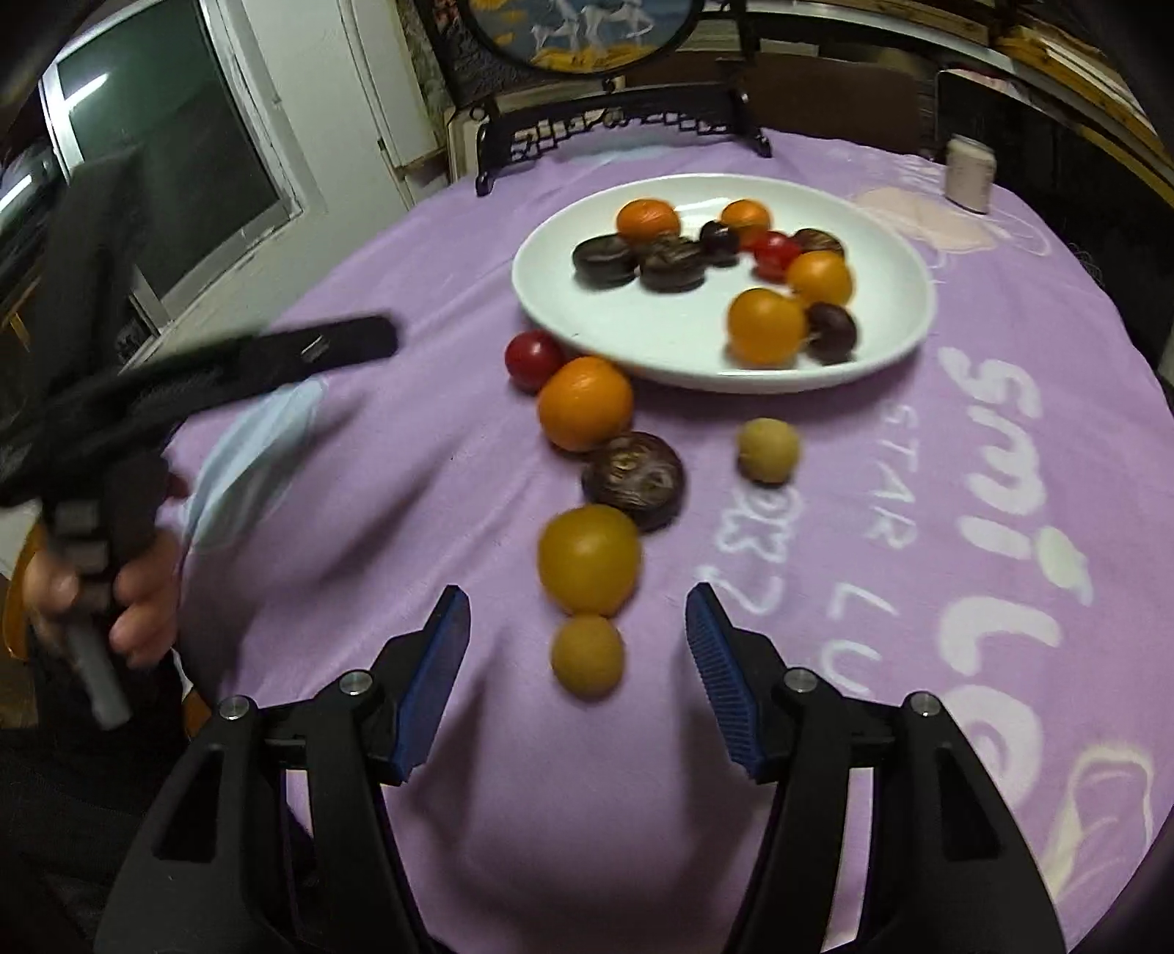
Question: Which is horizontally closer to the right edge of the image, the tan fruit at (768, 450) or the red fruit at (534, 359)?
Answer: the tan fruit

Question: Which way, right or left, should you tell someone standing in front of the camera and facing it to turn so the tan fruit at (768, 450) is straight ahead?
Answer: left

